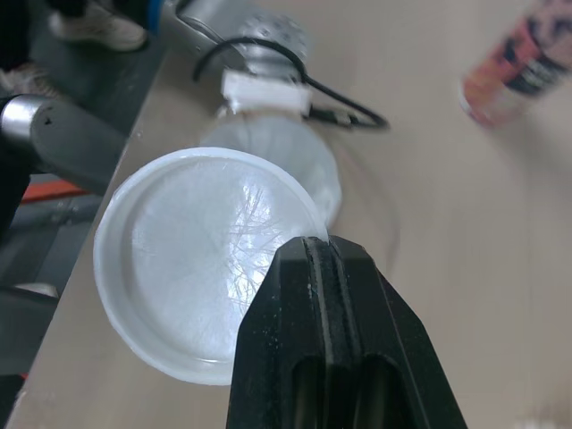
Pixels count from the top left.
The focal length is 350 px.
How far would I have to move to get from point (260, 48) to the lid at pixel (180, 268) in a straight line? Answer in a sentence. Going straight from point (260, 48) to the lid at pixel (180, 268) covers 19.6 centimetres.
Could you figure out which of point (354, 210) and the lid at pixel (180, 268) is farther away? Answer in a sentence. Comparing point (354, 210) with the lid at pixel (180, 268), the object at greater depth is point (354, 210).
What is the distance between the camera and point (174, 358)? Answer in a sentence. Point (174, 358) sits 10.4 centimetres from the camera.
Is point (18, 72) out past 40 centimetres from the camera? yep
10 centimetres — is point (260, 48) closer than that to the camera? nope
